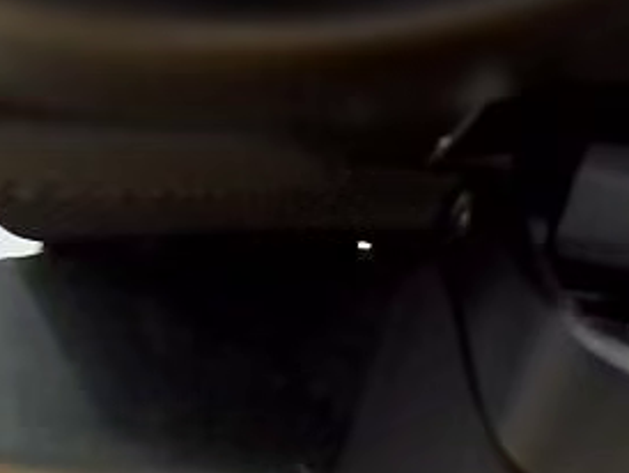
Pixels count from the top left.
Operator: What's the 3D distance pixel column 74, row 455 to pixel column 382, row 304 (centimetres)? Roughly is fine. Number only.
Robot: 4
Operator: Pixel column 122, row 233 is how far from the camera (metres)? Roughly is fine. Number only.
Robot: 0.09
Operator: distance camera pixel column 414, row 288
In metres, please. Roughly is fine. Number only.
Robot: 0.07
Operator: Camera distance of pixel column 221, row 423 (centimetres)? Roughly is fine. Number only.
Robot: 8
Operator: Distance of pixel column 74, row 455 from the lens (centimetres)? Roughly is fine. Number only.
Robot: 8
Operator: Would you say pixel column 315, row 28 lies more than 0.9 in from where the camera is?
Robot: yes
